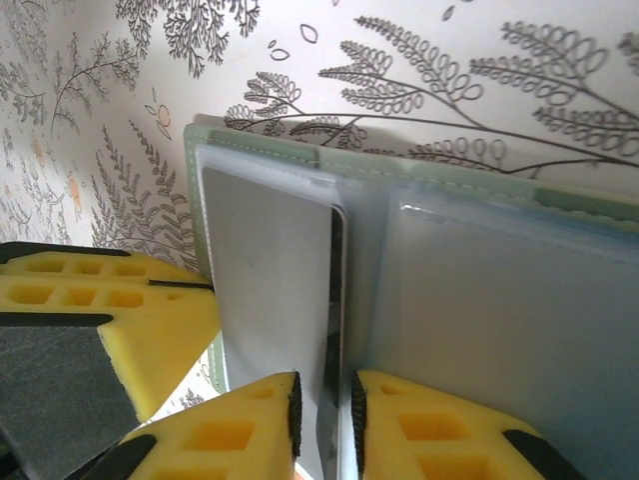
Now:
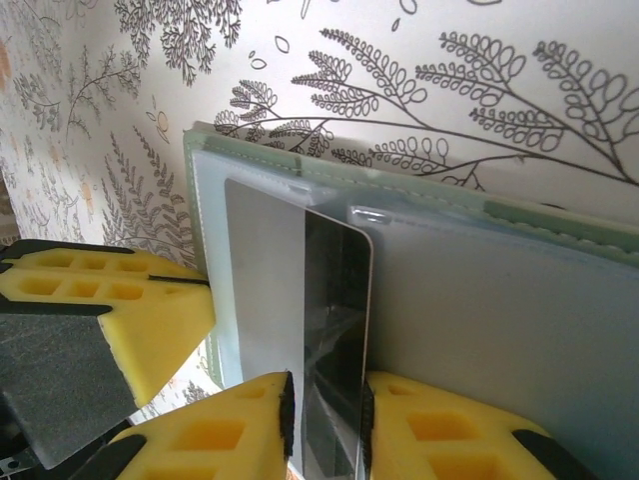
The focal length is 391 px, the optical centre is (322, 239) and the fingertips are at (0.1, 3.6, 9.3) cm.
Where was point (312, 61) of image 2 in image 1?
[344, 52]
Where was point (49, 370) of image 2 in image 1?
[43, 386]
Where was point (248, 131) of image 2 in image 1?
[264, 127]
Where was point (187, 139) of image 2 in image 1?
[188, 133]
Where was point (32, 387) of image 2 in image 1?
[24, 405]
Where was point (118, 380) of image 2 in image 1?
[119, 394]
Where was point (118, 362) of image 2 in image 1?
[119, 375]
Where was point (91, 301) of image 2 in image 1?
[89, 310]
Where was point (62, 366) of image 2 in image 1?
[57, 382]
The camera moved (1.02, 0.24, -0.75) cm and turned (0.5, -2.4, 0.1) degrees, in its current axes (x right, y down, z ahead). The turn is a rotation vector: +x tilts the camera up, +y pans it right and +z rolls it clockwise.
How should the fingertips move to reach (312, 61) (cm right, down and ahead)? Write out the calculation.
Match in image 1: (344, 52)
Lens distortion: small
Without the rotation = (344, 52) rotated by (-0.5, 2.4, -0.1) degrees = (360, 56)
Parallax in x = 360 - 312 = 48 px
Pixels from centre = 360 - 322 = 38 px
Depth = (focal length · move right - pixels from centre · move ahead) / parallax = (391 · 1.02 - 38 · (-0.75)) / 48 = (398.82 - (-28.5)) / 48 = 427.32 / 48 = 8.9 cm
Right of the camera = (x - centre x) · depth / focal length = (312 - 322) · 8.9 / 391 = -0.2 cm
Down from the camera = (y - centre y) · depth / focal length = (61 - 239) · 8.9 / 391 = -4.1 cm
Offset = (right, down, depth) - fingertips = (-0.2, -4.1, 8.9) - (0.1, 3.6, 9.3) = (-0.3, -7.7, -0.4) cm
Would closing now pinch that exact spot? no
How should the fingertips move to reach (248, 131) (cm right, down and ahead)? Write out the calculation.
Match in image 1: (264, 127)
Lens distortion: small
Without the rotation = (264, 127) rotated by (-0.5, 2.4, -0.1) degrees = (281, 131)
Parallax in x = 281 - 248 = 33 px
Pixels from centre = 281 - 322 = -41 px
Depth = (focal length · move right - pixels from centre · move ahead) / parallax = (391 · 1.02 - (-41) · (-0.75)) / 33 = (398.82 - 30.75) / 33 = 368.07 / 33 = 11.2 cm
Right of the camera = (x - centre x) · depth / focal length = (248 - 322) · 11.2 / 391 = -2.1 cm
Down from the camera = (y - centre y) · depth / focal length = (131 - 239) · 11.2 / 391 = -3.1 cm
Offset = (right, down, depth) - fingertips = (-2.1, -3.1, 11.2) - (0.1, 3.6, 9.3) = (-2.2, -6.7, 1.9) cm
Would closing now pinch that exact spot? no
